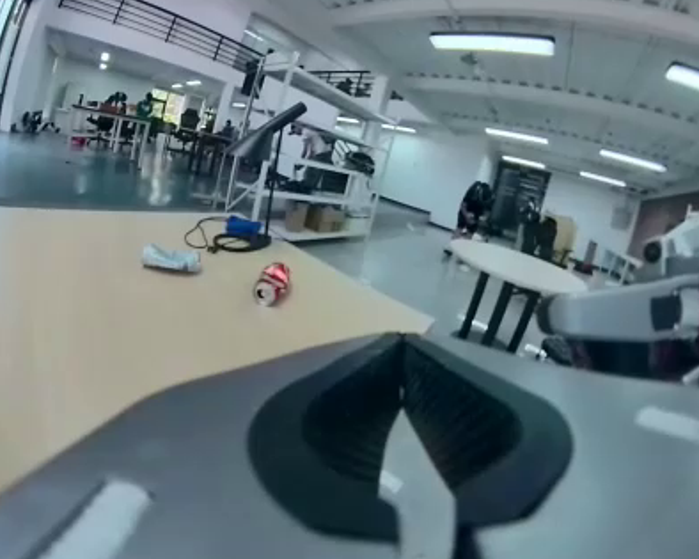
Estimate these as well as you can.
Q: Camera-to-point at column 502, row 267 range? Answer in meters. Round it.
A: About 1.4 meters from the camera.
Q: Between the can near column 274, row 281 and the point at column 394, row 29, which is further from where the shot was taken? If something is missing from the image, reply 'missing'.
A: I'd go with the point at column 394, row 29.
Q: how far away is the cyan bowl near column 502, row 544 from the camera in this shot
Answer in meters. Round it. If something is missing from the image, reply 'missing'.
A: missing
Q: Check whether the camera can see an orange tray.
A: No
